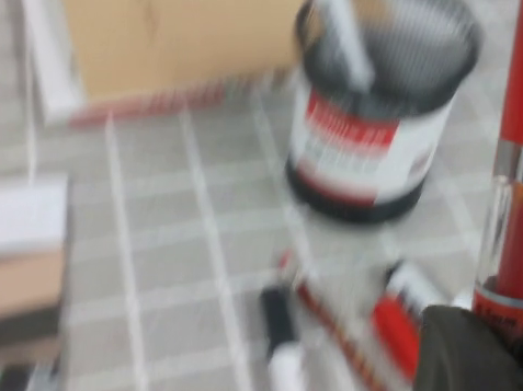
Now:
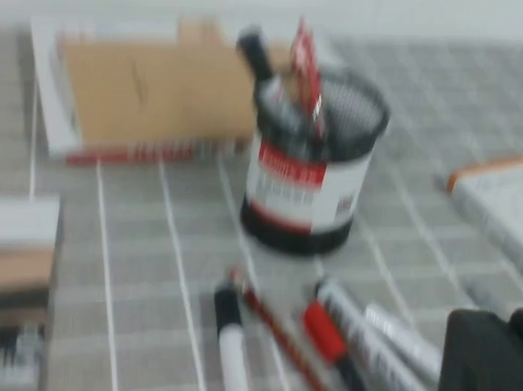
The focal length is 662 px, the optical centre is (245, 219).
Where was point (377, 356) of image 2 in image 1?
hidden
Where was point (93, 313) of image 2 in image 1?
[116, 335]
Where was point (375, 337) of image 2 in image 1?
hidden
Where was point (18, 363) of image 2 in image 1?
out of view
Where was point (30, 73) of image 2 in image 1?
[17, 2]
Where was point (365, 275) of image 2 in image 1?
[449, 247]
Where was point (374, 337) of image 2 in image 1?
hidden
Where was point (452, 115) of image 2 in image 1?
out of view
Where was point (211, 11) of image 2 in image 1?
out of view
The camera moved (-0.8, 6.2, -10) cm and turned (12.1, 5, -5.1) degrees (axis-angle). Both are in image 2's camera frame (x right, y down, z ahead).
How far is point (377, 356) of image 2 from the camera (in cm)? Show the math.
Match in image 1: hidden, so can't triangulate
Depth ≈ 39.1 cm
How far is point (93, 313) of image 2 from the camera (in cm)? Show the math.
Match in image 1: (116, 335)
Lens distortion: small
Without the rotation = (116, 335) rotated by (-12.1, -5, 5.1) degrees = (27, 475)
Parallax in y = 475 − 313 = 162 px
Pixels from centre = 475 − 219 = 256 px
Depth = (focal length × move down − pixels from centre × move ahead) ÷ parallax = (662 × 6.2 − 256 × (-10)) ÷ 162 = (4104.4 − (-2560)) ÷ 162 = 6664.4 ÷ 162 = 41.1 cm
